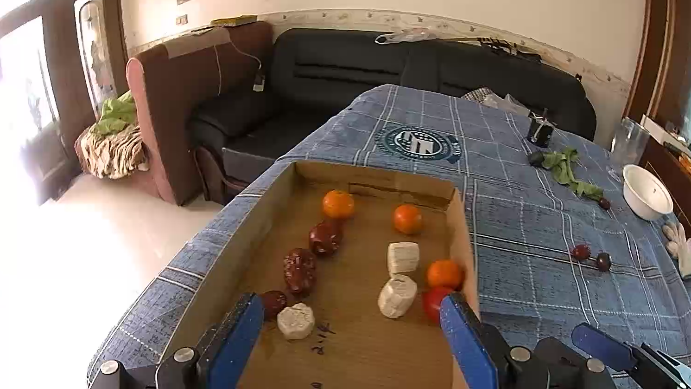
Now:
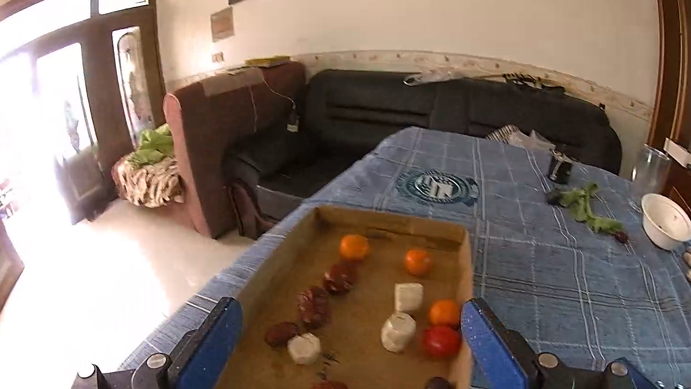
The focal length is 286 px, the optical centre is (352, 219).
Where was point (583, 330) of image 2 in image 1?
[576, 293]
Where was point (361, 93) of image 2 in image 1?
[330, 51]
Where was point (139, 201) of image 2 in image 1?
[102, 173]
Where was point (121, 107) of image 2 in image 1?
[83, 79]
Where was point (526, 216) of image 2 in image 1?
[510, 175]
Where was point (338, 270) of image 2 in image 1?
[324, 230]
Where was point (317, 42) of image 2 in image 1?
[285, 1]
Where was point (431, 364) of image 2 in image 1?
[435, 329]
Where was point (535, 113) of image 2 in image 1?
[510, 77]
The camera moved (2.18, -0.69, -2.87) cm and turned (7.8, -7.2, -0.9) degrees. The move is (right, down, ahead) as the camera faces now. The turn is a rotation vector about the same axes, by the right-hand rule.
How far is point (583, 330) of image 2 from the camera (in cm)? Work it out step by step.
In image 1: (576, 293)
Lens distortion: too large to triangulate
Estimated depth ≈ 22.6 cm
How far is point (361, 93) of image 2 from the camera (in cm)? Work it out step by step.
In image 1: (330, 51)
Lens distortion: too large to triangulate
Estimated depth ≈ 149.7 cm
